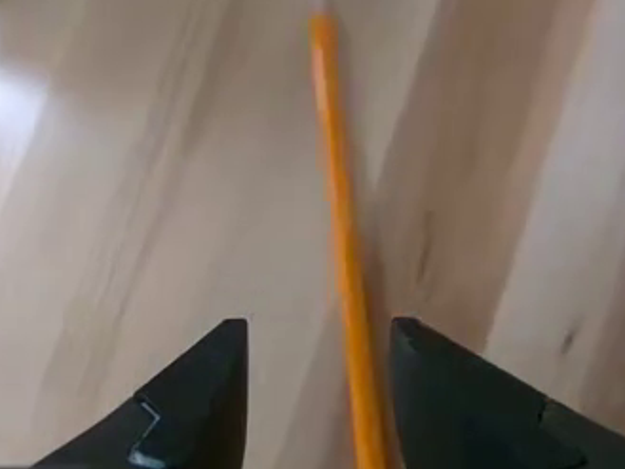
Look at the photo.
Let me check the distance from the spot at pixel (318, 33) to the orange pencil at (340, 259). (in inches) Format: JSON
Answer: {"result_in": 3.0}
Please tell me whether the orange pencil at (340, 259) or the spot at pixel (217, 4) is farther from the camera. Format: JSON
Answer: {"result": "spot at pixel (217, 4)"}
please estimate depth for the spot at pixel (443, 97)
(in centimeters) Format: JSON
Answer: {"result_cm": 19.1}
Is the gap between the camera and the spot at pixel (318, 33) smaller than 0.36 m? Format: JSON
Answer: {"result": true}
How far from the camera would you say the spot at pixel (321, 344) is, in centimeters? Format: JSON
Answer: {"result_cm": 18.4}
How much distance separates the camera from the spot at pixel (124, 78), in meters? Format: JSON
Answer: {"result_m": 0.228}
